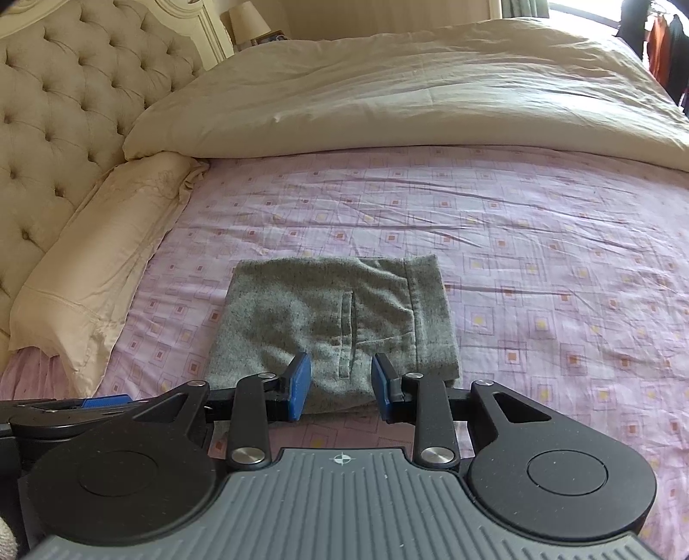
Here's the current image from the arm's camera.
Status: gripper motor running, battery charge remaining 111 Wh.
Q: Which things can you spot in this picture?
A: Bed, tufted headboard, pillow, rolled-back cover, patterned sheet, folded grey cloth, lamp, gripper
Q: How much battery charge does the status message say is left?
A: The status message says 111 Wh of charge is left.
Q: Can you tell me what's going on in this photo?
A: A black gripper with blue-tipped fingers is held over a bed, facing a folded grey piece of fabric on a patterned sheet.
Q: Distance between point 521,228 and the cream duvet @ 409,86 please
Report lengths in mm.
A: 487 mm
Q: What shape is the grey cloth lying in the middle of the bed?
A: Roughly rectangular
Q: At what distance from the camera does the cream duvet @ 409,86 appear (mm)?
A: 664 mm
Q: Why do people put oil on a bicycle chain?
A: Oil reduces friction and helps prevent rust, so the chain runs smoothly and lasts longer.
